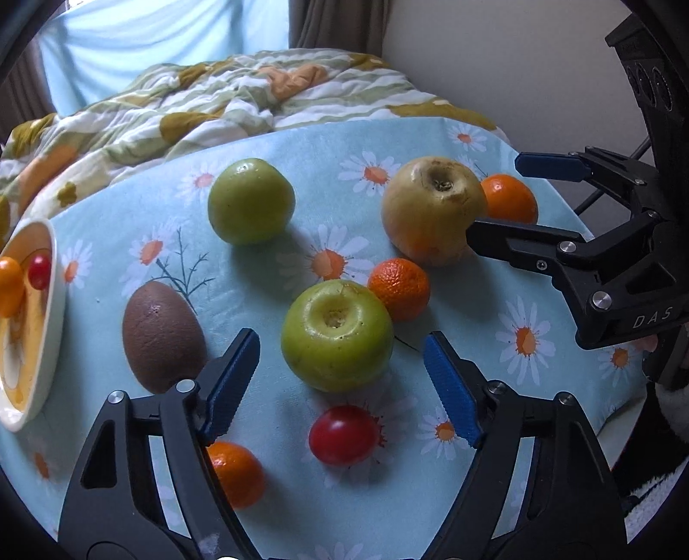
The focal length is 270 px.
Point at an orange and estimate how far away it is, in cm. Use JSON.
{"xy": [400, 284], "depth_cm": 13.6}
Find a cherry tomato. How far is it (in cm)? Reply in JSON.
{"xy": [345, 434], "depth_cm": 10.0}
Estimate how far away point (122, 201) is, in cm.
18.0
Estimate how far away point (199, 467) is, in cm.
4.0
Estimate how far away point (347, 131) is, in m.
0.250
